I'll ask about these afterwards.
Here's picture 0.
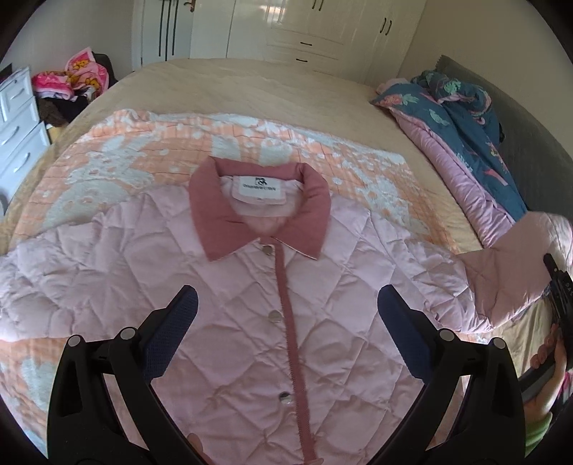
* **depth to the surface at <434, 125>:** 69 cm
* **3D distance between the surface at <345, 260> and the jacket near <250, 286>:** 14 cm
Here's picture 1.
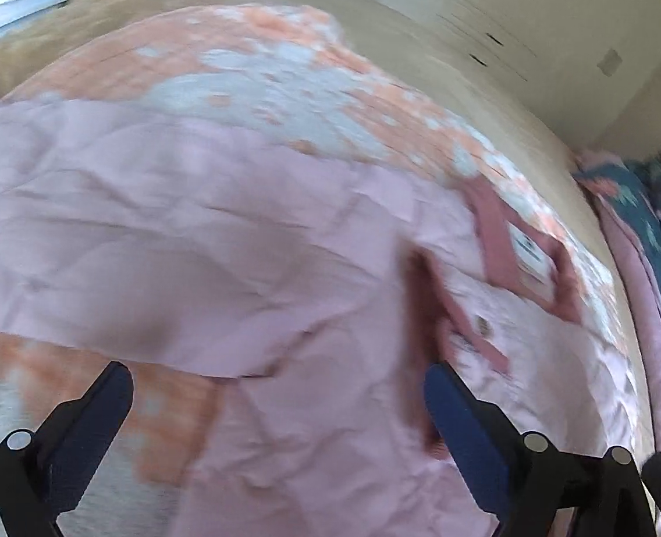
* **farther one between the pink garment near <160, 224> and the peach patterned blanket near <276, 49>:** the peach patterned blanket
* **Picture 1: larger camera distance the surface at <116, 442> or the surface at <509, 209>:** the surface at <509, 209>
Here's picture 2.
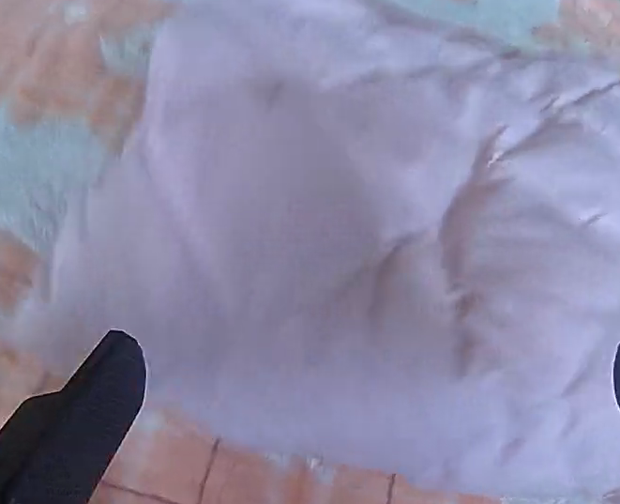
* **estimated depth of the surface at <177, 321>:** 15 cm
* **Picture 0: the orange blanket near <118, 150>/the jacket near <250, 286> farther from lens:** the orange blanket
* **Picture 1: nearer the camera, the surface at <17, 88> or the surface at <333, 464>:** the surface at <333, 464>
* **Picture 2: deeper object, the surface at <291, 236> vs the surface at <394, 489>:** the surface at <394, 489>
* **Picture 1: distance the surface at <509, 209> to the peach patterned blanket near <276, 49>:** 37 cm
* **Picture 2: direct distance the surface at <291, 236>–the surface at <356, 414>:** 5 cm
